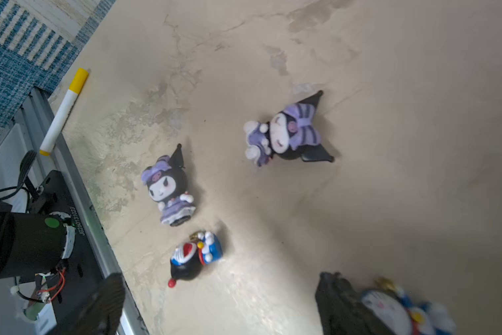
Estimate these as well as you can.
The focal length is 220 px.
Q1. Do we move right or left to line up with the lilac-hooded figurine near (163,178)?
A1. left

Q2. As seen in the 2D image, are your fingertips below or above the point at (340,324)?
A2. above

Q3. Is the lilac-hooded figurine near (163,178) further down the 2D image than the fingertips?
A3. no

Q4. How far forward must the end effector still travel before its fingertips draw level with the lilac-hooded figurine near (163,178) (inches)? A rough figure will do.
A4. 4

